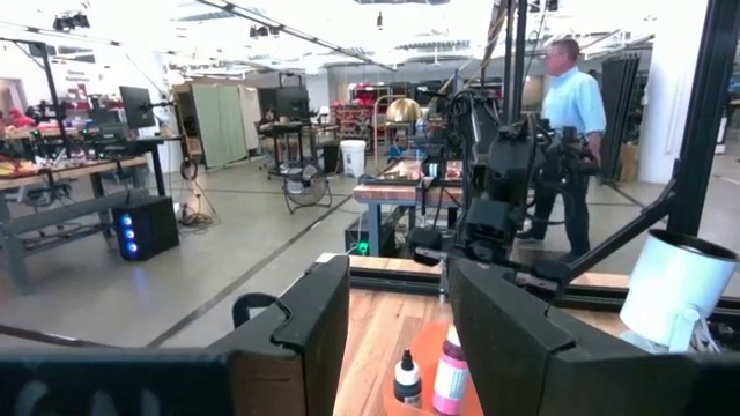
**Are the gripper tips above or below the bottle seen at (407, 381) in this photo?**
above

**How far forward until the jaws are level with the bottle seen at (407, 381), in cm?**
24 cm

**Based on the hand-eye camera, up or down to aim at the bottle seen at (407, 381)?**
down

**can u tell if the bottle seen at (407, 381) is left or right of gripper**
right

